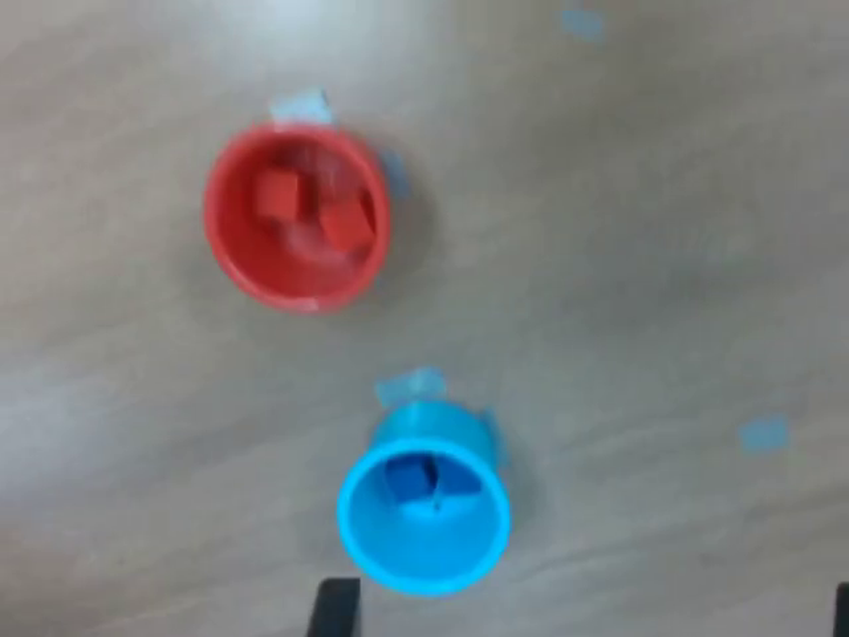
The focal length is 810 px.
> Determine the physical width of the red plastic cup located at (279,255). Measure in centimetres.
About 9.3 cm, judging by the image.
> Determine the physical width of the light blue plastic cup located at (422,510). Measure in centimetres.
About 9.7 cm, judging by the image.
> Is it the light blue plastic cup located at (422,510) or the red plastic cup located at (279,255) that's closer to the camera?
The red plastic cup is closer.
